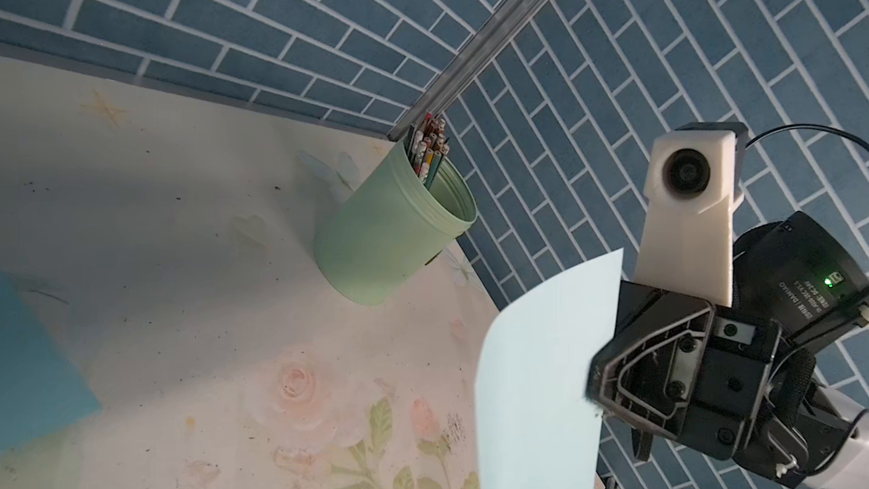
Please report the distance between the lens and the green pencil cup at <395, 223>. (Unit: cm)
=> Its depth is about 40.6 centimetres.
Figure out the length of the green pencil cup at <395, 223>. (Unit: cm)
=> Somewhere around 18.4 centimetres.
